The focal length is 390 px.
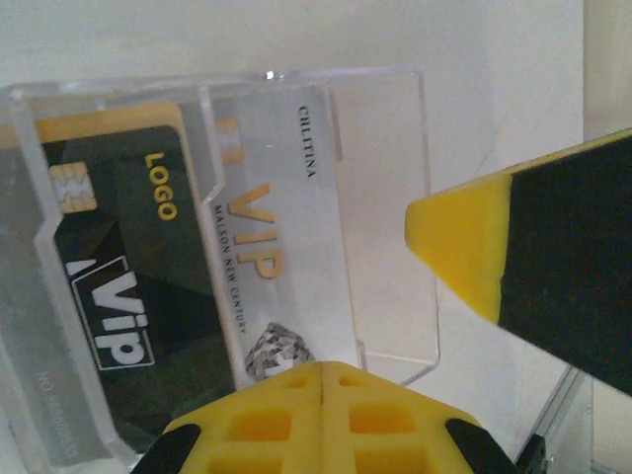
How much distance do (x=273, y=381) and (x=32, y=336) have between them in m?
0.071

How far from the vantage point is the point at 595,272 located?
3.17 inches

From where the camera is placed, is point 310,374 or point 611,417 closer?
point 310,374

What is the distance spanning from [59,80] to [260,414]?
0.344 feet

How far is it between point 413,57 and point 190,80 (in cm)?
13.2

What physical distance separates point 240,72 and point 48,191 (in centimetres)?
8.1

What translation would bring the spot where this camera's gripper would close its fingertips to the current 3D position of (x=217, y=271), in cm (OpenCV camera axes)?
(-2.8, -2.6, 0.9)

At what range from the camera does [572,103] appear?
0.388 m

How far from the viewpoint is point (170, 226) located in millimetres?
95

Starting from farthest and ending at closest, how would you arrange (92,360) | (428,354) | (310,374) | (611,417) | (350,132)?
1. (611,417)
2. (428,354)
3. (350,132)
4. (92,360)
5. (310,374)

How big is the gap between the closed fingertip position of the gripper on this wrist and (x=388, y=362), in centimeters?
14.5

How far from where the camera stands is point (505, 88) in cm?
28.7

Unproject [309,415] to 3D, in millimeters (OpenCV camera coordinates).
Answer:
(-1, 30, 65)

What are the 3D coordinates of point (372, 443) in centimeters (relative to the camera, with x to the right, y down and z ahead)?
(0.8, 3.1, 5.7)

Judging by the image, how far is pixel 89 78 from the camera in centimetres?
11.2

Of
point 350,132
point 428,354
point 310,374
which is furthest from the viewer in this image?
point 428,354

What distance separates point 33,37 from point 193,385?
0.103m

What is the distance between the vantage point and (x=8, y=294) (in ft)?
0.325

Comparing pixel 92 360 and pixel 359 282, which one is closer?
pixel 92 360

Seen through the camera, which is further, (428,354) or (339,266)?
(428,354)

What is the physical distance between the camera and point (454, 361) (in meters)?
0.281

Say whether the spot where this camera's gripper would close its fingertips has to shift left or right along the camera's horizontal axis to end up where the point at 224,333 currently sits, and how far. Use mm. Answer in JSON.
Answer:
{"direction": "left", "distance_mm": 26}

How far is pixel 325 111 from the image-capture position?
105 millimetres

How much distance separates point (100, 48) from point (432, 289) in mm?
214

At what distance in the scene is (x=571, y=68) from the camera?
37.5cm

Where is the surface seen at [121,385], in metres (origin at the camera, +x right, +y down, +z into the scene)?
(-0.053, 0.040, 0.104)

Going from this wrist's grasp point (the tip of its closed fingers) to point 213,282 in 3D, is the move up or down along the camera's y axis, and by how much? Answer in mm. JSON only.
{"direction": "up", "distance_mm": 23}
